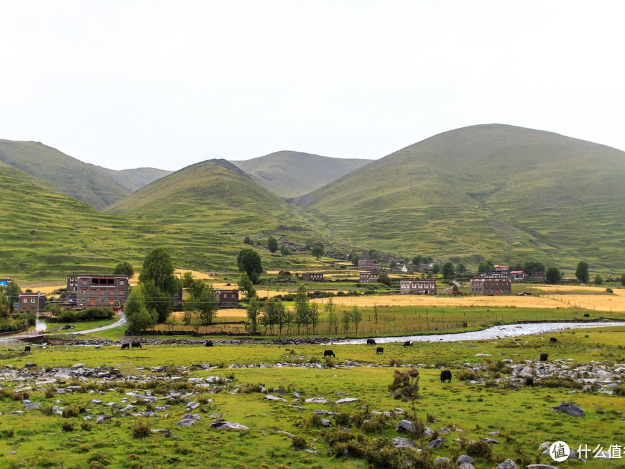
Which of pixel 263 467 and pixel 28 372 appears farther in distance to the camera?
pixel 28 372

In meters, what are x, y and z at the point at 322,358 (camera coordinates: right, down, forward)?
(1.01, 12.46, 52.82)

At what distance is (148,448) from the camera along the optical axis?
1964 centimetres

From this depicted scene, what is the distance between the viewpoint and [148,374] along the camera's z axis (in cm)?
4059

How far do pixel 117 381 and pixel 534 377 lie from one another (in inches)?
1124

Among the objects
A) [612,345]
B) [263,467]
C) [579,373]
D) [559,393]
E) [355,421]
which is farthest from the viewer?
[612,345]

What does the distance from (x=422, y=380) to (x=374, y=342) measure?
3229cm

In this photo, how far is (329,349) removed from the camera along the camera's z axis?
61.5 m

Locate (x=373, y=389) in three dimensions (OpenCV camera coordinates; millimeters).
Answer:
(3803, 9678, 32931)

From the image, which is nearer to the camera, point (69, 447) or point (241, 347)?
point (69, 447)

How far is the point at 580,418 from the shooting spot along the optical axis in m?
23.6

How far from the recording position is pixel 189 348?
215ft

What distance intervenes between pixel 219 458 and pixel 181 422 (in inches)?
212

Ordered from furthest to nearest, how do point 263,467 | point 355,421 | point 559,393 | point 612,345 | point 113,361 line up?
point 612,345, point 113,361, point 559,393, point 355,421, point 263,467

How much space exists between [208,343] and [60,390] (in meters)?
39.8

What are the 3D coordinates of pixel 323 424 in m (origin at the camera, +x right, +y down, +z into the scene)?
(0.48, 8.44, 23.37)

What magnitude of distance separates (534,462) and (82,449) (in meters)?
16.1

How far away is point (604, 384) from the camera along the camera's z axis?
3186cm

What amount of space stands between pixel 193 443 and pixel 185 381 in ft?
51.9

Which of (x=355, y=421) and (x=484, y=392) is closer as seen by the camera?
(x=355, y=421)

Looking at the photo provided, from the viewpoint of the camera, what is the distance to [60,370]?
136ft

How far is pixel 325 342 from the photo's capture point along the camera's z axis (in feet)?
250

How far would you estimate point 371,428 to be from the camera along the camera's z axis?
875 inches
